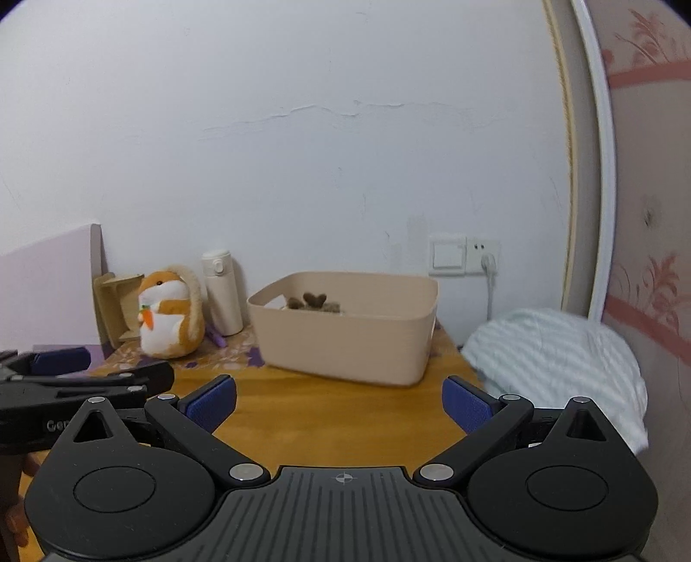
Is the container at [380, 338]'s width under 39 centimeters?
yes
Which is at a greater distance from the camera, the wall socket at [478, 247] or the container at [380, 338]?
the wall socket
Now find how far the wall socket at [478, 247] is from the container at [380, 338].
39.2 centimeters
